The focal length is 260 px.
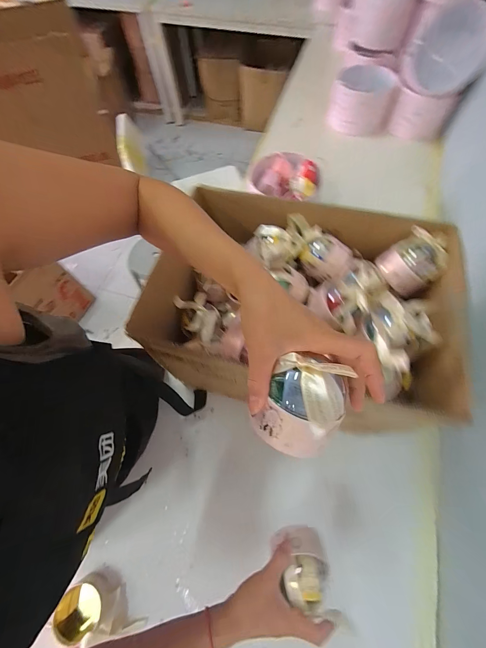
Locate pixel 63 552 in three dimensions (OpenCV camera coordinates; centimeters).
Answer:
(-18.8, 23.9, 27.4)

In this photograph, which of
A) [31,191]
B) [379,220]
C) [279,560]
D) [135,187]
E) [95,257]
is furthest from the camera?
[95,257]

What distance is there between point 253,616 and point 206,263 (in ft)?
1.47

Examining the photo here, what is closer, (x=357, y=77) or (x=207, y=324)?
(x=207, y=324)

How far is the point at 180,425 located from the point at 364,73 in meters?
1.50

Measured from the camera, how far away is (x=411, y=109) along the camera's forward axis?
100.3 cm

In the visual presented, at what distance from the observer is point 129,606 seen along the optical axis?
1.614 feet

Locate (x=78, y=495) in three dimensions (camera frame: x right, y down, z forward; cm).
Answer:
(-19.4, 20.2, 30.8)

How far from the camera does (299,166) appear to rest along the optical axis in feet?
2.67

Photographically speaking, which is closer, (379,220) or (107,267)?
(379,220)

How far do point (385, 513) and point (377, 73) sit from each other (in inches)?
60.08

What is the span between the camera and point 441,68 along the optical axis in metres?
0.94

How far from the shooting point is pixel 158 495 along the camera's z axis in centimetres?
56.9

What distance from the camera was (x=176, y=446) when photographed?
61.1cm

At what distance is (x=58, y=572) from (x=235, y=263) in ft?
1.17

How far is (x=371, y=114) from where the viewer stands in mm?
1063

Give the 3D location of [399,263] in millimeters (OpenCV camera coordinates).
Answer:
(275, -106, 461)

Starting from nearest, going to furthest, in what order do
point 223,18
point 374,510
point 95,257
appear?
point 374,510 < point 95,257 < point 223,18

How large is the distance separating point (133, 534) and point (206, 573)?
0.547 feet

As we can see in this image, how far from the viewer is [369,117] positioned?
1072 millimetres

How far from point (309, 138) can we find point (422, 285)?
39.72 inches

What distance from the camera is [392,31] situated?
3.614ft

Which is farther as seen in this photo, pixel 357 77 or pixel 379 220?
pixel 357 77
